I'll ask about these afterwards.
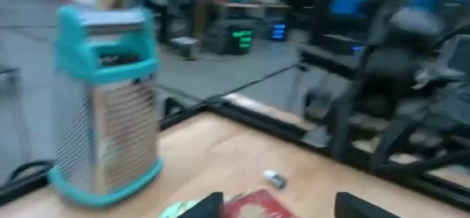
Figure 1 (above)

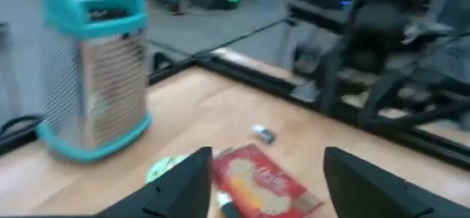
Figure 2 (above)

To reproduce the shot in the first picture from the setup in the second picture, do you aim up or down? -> up
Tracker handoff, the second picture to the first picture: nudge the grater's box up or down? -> down
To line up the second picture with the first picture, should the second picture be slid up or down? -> down
